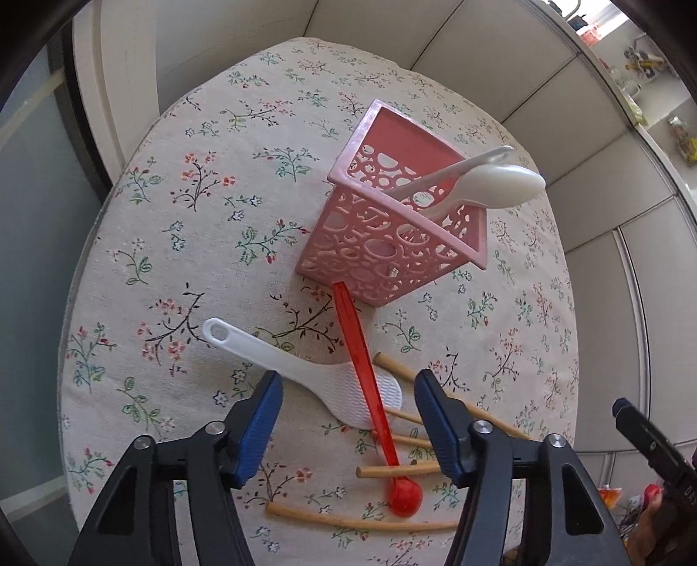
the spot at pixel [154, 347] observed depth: 132 millimetres
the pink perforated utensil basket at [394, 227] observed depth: 110 millimetres
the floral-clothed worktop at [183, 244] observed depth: 154 millimetres
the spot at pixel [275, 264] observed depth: 177 millimetres
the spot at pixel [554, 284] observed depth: 321 millimetres
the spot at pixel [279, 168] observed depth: 197 millimetres
